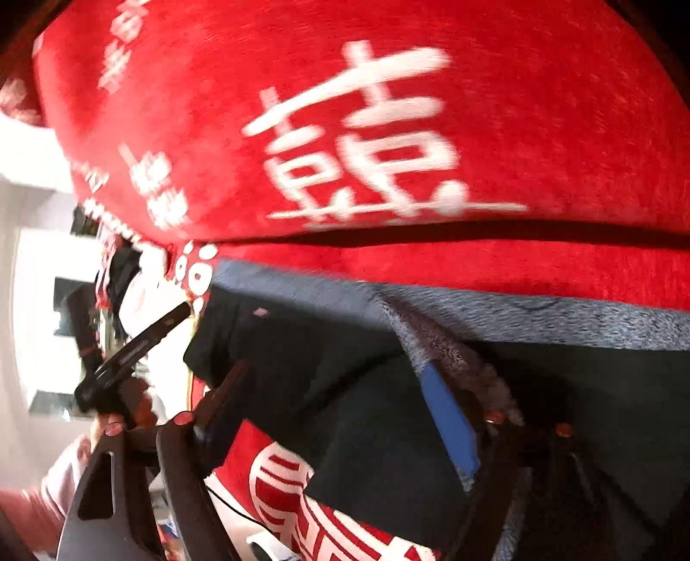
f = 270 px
farther one between the spot at (352, 367) and the spot at (478, 269): The spot at (352, 367).
the spot at (337, 346) observed depth: 226 mm.
the spot at (337, 346)–the spot at (555, 363) distance: 171 mm.
closest between the spot at (408, 301) and the spot at (124, 315): The spot at (408, 301).
straight-line distance the spot at (124, 315) to the spot at (352, 367): 1146 mm.
estimated depth of the spot at (258, 497): 259 mm.
